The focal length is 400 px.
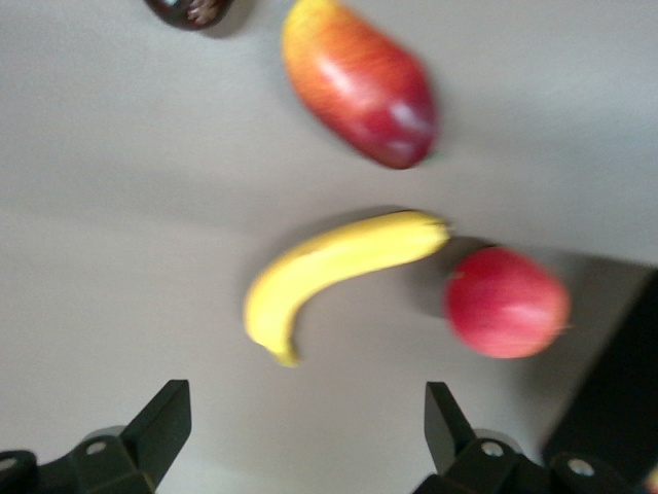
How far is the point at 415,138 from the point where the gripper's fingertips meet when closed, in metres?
0.165

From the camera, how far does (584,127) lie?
275 mm

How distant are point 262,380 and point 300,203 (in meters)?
0.186

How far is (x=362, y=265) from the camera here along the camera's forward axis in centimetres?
29.3

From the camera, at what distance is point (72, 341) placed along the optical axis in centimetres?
39.7

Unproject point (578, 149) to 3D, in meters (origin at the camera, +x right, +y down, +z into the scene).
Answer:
(0.175, -0.072, 0.281)

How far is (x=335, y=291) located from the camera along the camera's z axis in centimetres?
34.6

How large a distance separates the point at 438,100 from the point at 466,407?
0.919ft

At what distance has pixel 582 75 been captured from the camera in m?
0.263

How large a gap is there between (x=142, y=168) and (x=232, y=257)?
4.01 inches

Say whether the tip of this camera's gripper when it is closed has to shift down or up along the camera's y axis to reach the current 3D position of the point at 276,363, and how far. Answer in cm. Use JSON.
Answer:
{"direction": "down", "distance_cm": 4.6}

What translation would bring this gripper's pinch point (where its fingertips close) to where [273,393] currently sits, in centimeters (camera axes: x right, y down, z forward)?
(-4.8, 8.0, 23.3)

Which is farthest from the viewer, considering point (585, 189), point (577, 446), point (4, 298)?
point (4, 298)

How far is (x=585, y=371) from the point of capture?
0.353 m

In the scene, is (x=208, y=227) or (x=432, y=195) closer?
(x=432, y=195)

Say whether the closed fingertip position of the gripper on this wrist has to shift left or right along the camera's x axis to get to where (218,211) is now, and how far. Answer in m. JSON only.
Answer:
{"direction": "left", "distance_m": 0.083}

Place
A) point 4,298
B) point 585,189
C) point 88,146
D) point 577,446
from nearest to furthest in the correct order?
point 585,189 → point 88,146 → point 577,446 → point 4,298

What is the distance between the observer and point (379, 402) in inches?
15.29

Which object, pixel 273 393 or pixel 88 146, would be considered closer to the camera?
pixel 88 146

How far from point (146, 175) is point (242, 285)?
120 mm

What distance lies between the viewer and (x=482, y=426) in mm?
388

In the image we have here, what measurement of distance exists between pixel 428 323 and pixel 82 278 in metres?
0.318

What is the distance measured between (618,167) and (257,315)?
292 millimetres

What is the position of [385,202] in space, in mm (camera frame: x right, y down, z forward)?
(41, -38, 311)

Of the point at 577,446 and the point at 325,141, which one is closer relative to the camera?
the point at 325,141

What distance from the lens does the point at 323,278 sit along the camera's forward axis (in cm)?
30.0

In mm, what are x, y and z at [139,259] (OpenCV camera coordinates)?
(-172, 7, 353)
